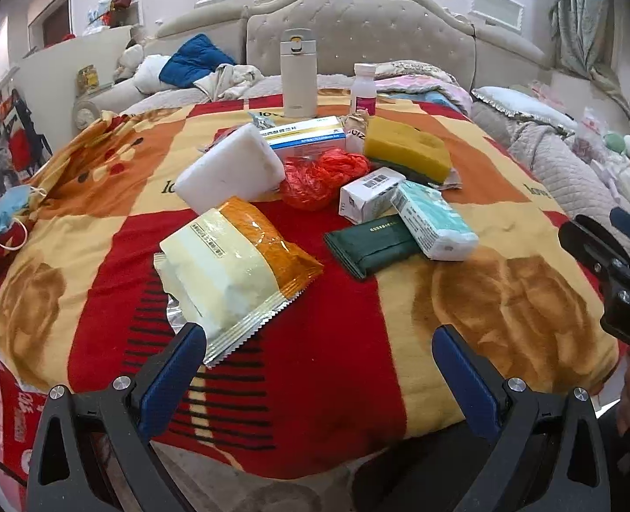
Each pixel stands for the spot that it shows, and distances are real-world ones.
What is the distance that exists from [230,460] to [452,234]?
0.216 m

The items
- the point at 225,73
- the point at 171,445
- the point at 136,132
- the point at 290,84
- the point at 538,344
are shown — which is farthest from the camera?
the point at 225,73

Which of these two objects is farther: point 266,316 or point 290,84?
point 290,84

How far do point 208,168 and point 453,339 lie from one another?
206mm

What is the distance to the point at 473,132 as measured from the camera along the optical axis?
0.449m

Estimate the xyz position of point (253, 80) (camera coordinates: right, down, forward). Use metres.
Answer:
(-0.316, -0.892, 1.144)

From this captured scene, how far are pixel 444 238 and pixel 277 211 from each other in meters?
0.149

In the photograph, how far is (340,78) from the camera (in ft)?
4.002

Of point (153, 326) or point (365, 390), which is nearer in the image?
point (365, 390)

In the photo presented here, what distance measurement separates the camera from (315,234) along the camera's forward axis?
0.232 meters

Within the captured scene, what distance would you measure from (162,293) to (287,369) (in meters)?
0.119

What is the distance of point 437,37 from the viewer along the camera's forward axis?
1.107 meters

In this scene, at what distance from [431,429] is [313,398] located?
0.076 m

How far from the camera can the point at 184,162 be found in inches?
13.41

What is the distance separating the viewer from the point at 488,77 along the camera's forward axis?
4.112 ft

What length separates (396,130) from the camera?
26.3 centimetres

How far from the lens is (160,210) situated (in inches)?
10.43

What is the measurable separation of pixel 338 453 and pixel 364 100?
1.654ft

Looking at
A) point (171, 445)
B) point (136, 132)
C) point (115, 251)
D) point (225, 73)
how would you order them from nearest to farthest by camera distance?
point (171, 445), point (115, 251), point (136, 132), point (225, 73)

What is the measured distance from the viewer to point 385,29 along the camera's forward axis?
111.1cm

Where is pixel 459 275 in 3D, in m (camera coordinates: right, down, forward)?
(0.118, 0.016, 0.199)

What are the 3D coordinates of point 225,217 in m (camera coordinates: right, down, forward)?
(-0.063, -0.027, 0.181)

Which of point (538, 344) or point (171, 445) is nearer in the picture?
point (171, 445)
